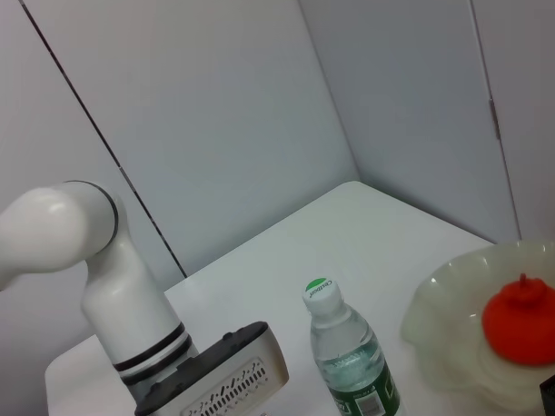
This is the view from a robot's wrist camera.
Which is more close to camera, the spot at x=533, y=113 or the spot at x=170, y=155? The spot at x=533, y=113.
Estimate how far from the lens the spot at x=10, y=213 is. (Unit: cm) Say it as you would aloud. Forty centimetres.
which is deeper the spot at x=23, y=242 or the spot at x=478, y=220 The spot at x=478, y=220.
Please give distance of the spot at x=10, y=213 from the spot at x=170, y=155. (Unit: cm) Say it as you would aloud. Forty-seven centimetres.
what depth is the spot at x=98, y=225 at
(Unit: cm) Say it as you would aloud. Forty-two centimetres.
For this image, determine the depth of the spot at x=352, y=347. (Unit: cm) Say it as you would aloud. Forty-eight centimetres.
Q: distance between the spot at x=533, y=113 and the spot at x=23, y=242? (Unit: cm) Say it as you would aloud. Forty-five centimetres.
